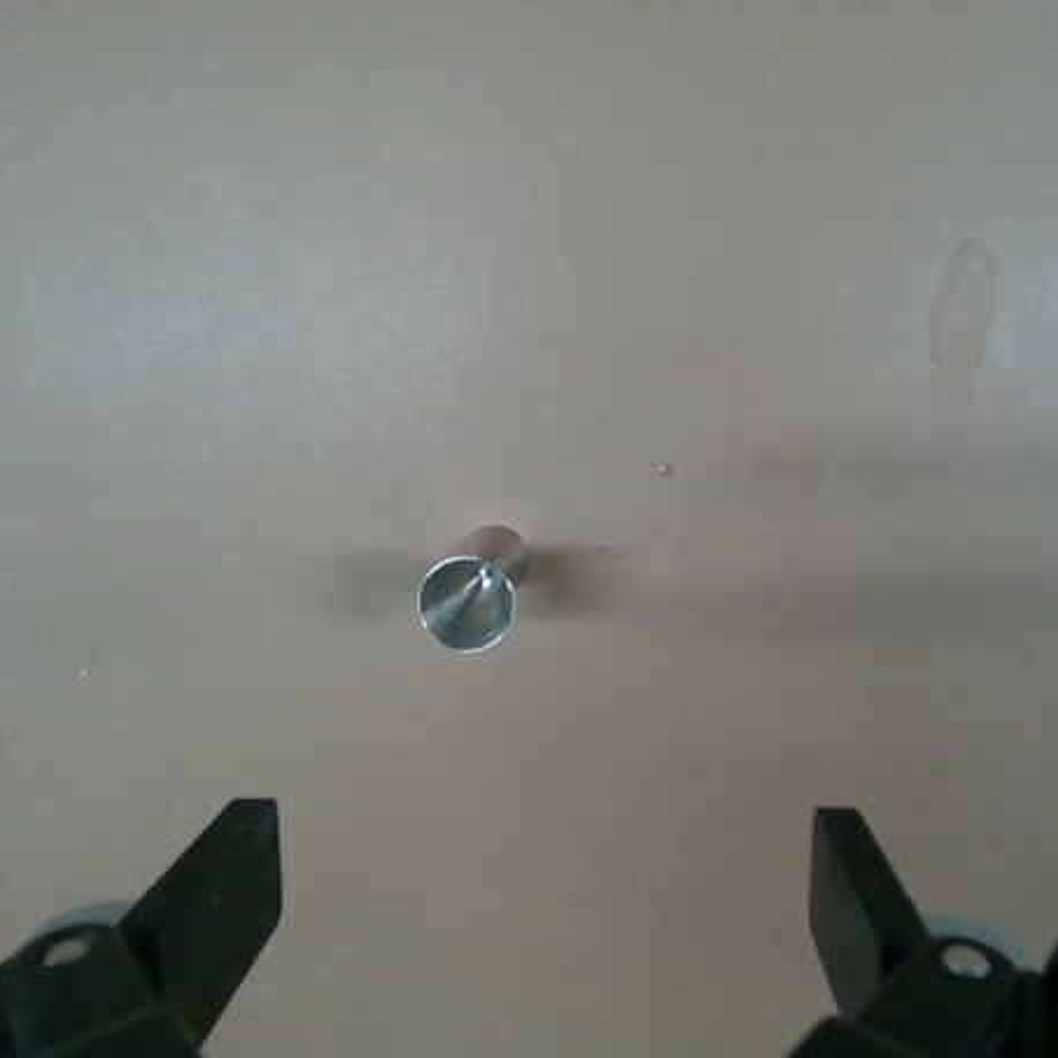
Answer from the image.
how big is the spill at x=958, y=322 lengthwise
About 10.8 cm

Give me the width of the spill at x=958, y=322, please.
About 3.6 cm

Tell me how far into the scene the spill at x=958, y=322 sits, measured from the camera.
About 54.4 cm

